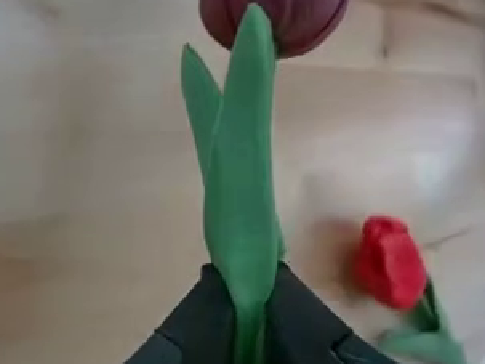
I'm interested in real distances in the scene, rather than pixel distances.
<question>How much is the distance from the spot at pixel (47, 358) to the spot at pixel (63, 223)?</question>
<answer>0.034 metres</answer>
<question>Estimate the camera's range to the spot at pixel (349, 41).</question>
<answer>0.246 metres</answer>
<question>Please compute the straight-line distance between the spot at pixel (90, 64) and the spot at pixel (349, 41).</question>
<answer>0.142 metres</answer>
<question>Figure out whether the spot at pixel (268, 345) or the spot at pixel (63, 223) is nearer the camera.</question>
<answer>the spot at pixel (268, 345)</answer>
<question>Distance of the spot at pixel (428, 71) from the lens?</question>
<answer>0.309 metres</answer>
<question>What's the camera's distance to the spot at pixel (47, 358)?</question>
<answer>0.126 metres</answer>
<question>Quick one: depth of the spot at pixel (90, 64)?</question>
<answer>0.141 metres</answer>
